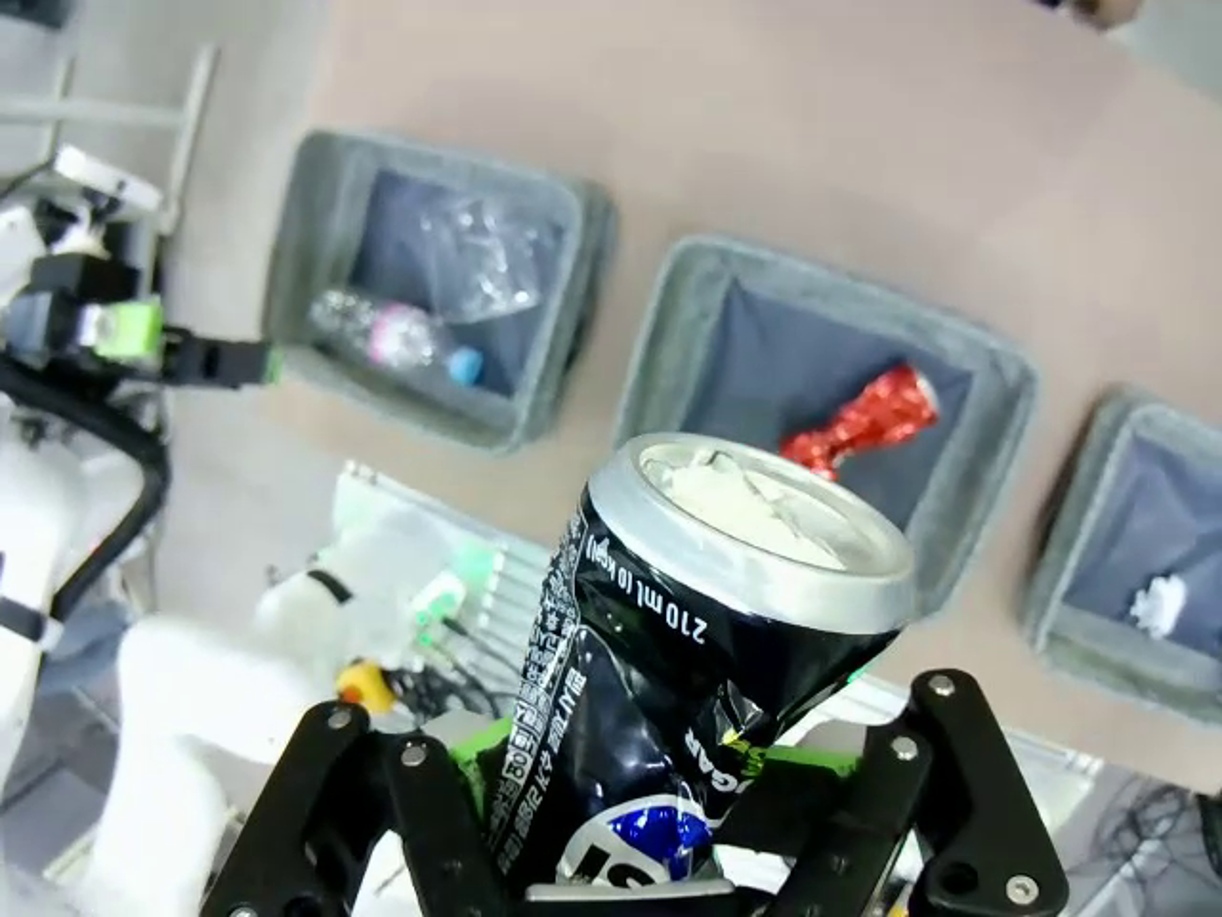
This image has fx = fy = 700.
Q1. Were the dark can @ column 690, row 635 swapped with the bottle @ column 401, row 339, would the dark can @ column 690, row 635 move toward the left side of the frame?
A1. Yes

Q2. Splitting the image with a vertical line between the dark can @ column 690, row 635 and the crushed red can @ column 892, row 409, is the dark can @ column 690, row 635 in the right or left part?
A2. Left

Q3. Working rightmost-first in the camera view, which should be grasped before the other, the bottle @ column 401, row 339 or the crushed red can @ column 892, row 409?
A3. The crushed red can

